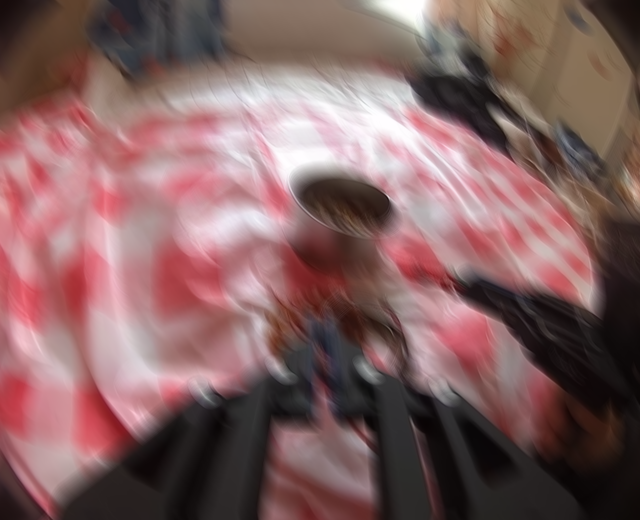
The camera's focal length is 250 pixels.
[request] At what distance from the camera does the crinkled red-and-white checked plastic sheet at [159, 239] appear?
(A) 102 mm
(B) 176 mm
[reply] (B) 176 mm
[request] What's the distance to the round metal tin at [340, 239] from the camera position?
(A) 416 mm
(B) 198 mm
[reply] (B) 198 mm
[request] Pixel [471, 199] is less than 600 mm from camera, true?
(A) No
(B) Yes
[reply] (B) Yes
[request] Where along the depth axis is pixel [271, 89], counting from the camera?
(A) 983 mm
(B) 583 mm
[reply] (B) 583 mm
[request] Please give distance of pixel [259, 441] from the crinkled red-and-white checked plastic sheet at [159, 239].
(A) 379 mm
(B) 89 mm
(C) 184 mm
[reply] (C) 184 mm
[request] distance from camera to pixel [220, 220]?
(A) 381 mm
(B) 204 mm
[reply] (B) 204 mm
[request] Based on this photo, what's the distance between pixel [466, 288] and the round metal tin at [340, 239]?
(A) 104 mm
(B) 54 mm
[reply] (A) 104 mm
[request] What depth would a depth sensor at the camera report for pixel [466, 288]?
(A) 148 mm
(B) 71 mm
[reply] (A) 148 mm
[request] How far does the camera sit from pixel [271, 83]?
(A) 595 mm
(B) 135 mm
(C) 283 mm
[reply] (A) 595 mm
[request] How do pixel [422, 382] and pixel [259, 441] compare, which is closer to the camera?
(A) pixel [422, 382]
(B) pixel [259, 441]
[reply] (B) pixel [259, 441]
